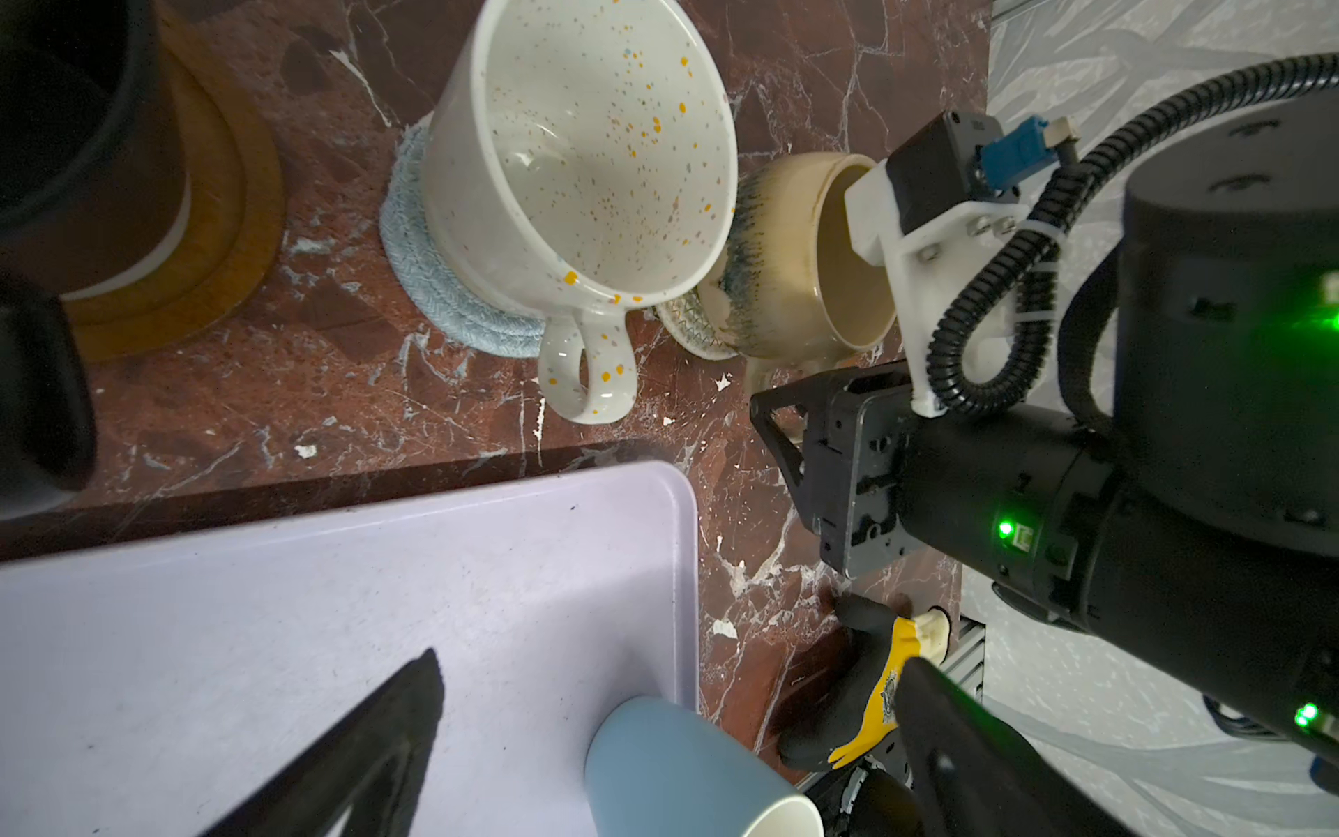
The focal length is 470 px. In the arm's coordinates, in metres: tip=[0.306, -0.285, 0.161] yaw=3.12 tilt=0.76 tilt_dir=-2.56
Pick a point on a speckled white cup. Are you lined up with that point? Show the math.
Speckled white cup: at (579, 158)
Where the gripper would land if lowered vertically: (456, 522)
Error right in the picture ≈ 0.052 m
Error up in the picture ≈ 0.155 m
Picture right, in the arm's axes = (cos(yaw), sin(yaw)) = (cos(3.12), sin(3.12)) = (-1.000, 0.022)
Picture up, in the arm's axes = (-sin(yaw), cos(yaw)) = (-0.022, -1.000)
Move = error right × picture right + error up × picture up = 0.052 × (-1.000, 0.022) + 0.155 × (-0.022, -1.000) = (-0.055, -0.154) m
Goal = tip + move = (0.306, -0.285) + (-0.055, -0.154) = (0.251, -0.439) m
Distance to move = √((-0.055)² + (-0.154)²) = 0.164 m
Lined up (within 0.02 m)? 0.164 ≥ 0.02, so no
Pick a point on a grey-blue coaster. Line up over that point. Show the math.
Grey-blue coaster: at (481, 326)
Where the gripper would land if lowered vertically: (456, 522)
Error right in the picture ≈ 0.010 m
Error up in the picture ≈ 0.081 m
Picture right, in the arm's axes = (cos(yaw), sin(yaw)) = (cos(3.12), sin(3.12)) = (-1.000, 0.022)
Picture up, in the arm's axes = (-sin(yaw), cos(yaw)) = (-0.022, -1.000)
Move = error right × picture right + error up × picture up = 0.010 × (-1.000, 0.022) + 0.081 × (-0.022, -1.000) = (-0.012, -0.081) m
Goal = tip + move = (0.306, -0.285) + (-0.012, -0.081) = (0.294, -0.366) m
Distance to move = √((-0.012)² + (-0.081)²) = 0.082 m
Lined up to begin with (within 0.02 m)? 0.082 ≥ 0.02, so no
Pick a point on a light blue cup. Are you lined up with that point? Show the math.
Light blue cup: at (676, 780)
Where the gripper would land if lowered vertically: (456, 522)
Error right in the picture ≈ 0.074 m
Error up in the picture ≈ -0.109 m
Picture right, in the arm's axes = (cos(yaw), sin(yaw)) = (cos(3.12), sin(3.12)) = (-1.000, 0.022)
Picture up, in the arm's axes = (-sin(yaw), cos(yaw)) = (-0.022, -1.000)
Move = error right × picture right + error up × picture up = 0.074 × (-1.000, 0.022) + (-0.109) × (-0.022, -1.000) = (-0.072, 0.111) m
Goal = tip + move = (0.306, -0.285) + (-0.072, 0.111) = (0.234, -0.174) m
Distance to move = √((-0.072)² + 0.111²) = 0.132 m
Lined up (within 0.02 m)? 0.132 ≥ 0.02, so no
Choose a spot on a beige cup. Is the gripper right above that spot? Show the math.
Beige cup: at (797, 303)
Where the gripper would land if lowered vertically: (456, 522)
Error right in the picture ≈ 0.121 m
Error up in the picture ≈ 0.091 m
Picture right, in the arm's axes = (cos(yaw), sin(yaw)) = (cos(3.12), sin(3.12)) = (-1.000, 0.022)
Picture up, in the arm's axes = (-sin(yaw), cos(yaw)) = (-0.022, -1.000)
Move = error right × picture right + error up × picture up = 0.121 × (-1.000, 0.022) + 0.091 × (-0.022, -1.000) = (-0.123, -0.088) m
Goal = tip + move = (0.306, -0.285) + (-0.123, -0.088) = (0.183, -0.373) m
Distance to move = √((-0.123)² + (-0.088)²) = 0.151 m
Lined up (within 0.02 m)? 0.151 ≥ 0.02, so no
